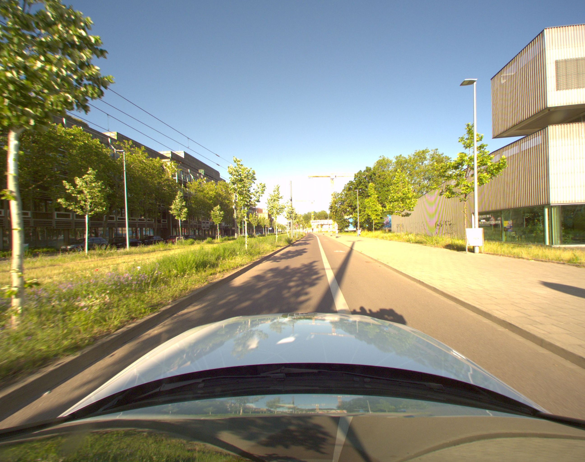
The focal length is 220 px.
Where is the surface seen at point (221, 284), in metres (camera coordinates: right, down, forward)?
(-2.15, 1.53, 6.23)

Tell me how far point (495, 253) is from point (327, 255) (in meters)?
8.01

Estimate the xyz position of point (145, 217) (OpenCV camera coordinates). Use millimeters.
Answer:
(-34542, -2758, 50138)

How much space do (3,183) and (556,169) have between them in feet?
169

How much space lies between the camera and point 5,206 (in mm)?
27563

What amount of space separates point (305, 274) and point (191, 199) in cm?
4987

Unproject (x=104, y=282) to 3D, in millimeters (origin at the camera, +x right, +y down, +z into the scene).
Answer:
(-4012, 1085, 4577)

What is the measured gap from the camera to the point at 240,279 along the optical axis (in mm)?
7005

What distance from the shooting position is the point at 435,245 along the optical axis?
1529 cm

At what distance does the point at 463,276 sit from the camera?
20.7 ft

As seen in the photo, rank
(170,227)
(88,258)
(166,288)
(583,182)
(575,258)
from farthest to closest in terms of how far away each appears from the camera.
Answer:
(170,227), (583,182), (88,258), (575,258), (166,288)

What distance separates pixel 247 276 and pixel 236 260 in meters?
2.74

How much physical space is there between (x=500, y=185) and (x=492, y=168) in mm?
7215

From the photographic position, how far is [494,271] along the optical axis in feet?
22.2

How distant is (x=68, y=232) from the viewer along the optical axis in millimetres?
35557

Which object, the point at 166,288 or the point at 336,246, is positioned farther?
the point at 336,246

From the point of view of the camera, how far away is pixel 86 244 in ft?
47.3

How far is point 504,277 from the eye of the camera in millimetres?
5951

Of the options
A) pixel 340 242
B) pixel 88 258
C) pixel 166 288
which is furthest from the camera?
pixel 340 242

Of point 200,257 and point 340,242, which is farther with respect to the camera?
point 340,242

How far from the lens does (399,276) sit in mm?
7182

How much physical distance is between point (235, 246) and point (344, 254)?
675 centimetres

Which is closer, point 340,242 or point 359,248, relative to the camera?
point 359,248
